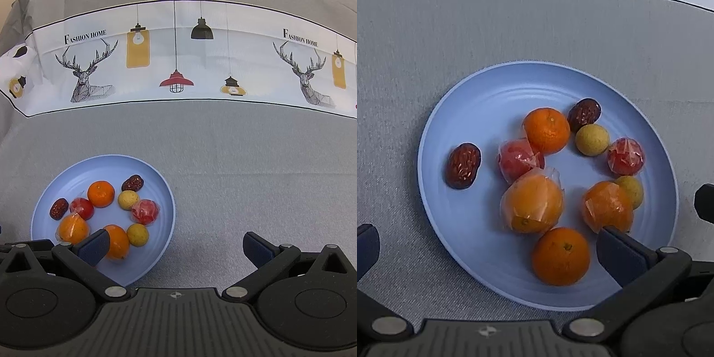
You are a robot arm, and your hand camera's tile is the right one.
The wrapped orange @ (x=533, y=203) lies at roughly 20.7 centimeters from the camera.
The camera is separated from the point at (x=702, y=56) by 40.9 centimeters.
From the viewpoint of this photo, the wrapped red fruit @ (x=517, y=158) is 22.8 centimeters away.
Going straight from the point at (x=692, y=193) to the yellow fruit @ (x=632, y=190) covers 8.8 centimeters.
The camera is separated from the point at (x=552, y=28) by 34.0 centimeters.
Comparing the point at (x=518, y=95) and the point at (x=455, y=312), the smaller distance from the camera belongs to the point at (x=455, y=312).
